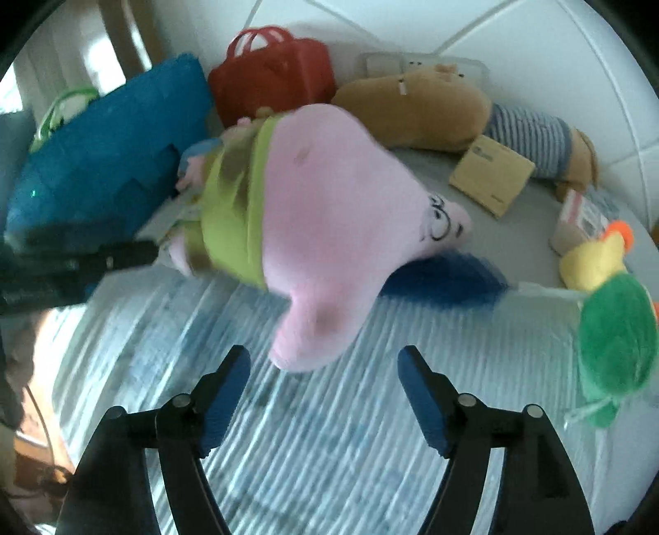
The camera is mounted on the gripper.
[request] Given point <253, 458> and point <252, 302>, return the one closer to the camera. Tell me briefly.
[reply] Point <253, 458>, by the look of it.
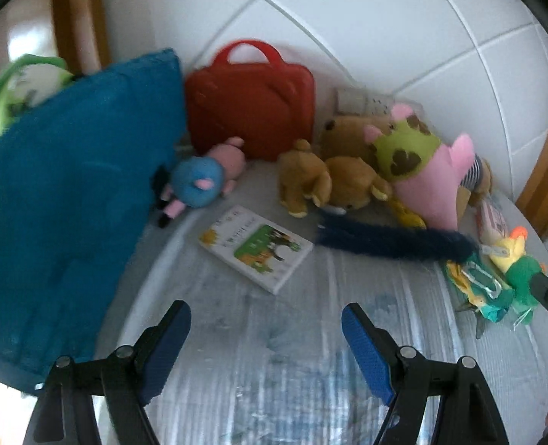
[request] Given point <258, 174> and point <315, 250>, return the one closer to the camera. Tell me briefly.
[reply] Point <315, 250>, by the look of it.
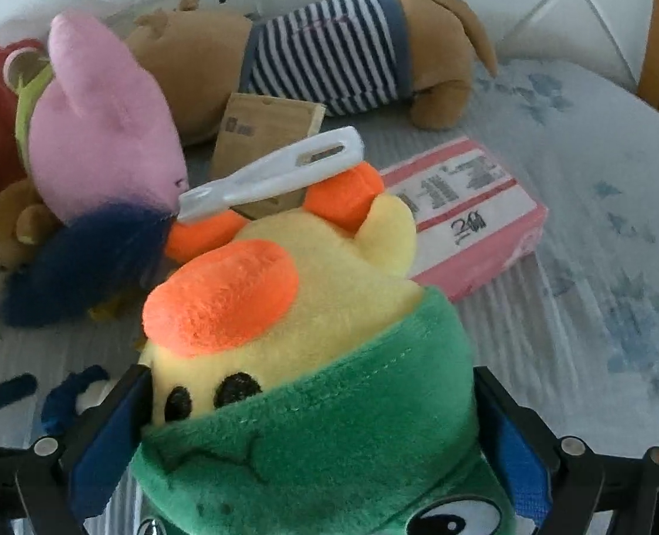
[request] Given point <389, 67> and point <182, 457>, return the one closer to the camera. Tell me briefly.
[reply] Point <182, 457>, by the look of it.
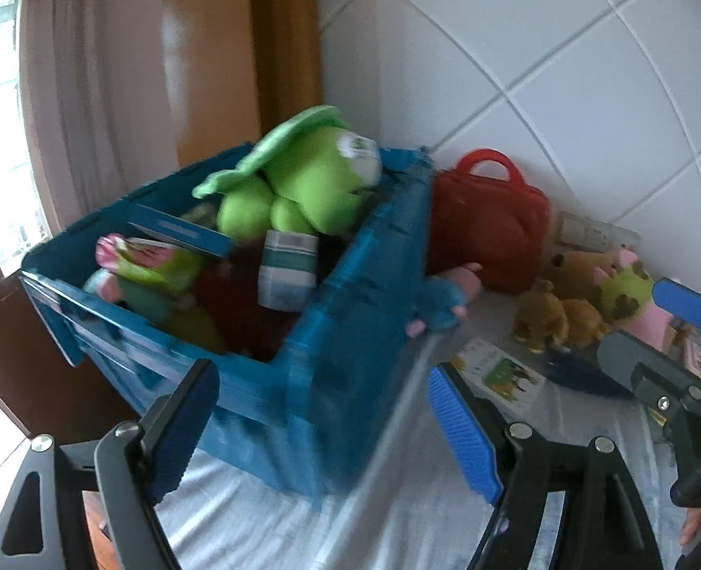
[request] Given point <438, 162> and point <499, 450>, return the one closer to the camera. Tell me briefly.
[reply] Point <499, 450>, by the look of it.
